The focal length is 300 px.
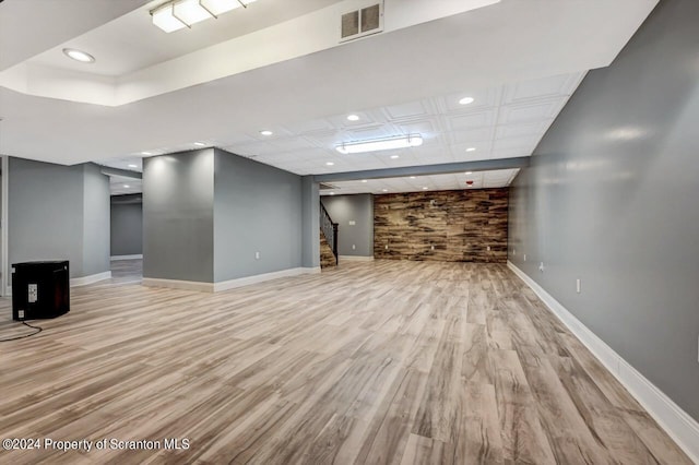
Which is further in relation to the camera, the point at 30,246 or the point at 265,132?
the point at 30,246

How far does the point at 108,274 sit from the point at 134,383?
22.3ft

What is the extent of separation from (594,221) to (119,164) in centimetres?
863

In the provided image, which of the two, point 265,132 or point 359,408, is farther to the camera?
point 265,132

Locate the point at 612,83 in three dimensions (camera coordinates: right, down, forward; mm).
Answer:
(2062, -1170, 2324)

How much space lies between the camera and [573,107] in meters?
3.21

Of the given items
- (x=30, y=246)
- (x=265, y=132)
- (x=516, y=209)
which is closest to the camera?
(x=265, y=132)

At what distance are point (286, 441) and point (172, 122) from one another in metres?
3.59

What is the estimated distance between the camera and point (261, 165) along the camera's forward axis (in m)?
6.59

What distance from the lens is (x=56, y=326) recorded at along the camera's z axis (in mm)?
3402

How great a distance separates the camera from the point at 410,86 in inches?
106

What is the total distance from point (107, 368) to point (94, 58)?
2.65m

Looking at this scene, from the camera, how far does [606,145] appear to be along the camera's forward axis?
7.86ft

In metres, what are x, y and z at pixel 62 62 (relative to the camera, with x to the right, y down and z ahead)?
(-2.63, -1.56, 2.71)

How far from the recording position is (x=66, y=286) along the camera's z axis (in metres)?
3.95

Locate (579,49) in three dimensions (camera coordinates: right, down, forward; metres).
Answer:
(1.65, -1.31, 2.12)

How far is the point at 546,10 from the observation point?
5.69 ft

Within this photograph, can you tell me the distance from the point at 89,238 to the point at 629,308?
8960mm

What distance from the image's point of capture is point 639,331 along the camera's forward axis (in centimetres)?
192

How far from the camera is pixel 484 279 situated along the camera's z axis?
6.80m

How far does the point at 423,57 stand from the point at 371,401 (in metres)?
2.45

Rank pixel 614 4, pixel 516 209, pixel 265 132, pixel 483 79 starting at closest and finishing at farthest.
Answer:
pixel 614 4 < pixel 483 79 < pixel 265 132 < pixel 516 209

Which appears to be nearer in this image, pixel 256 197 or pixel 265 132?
pixel 265 132
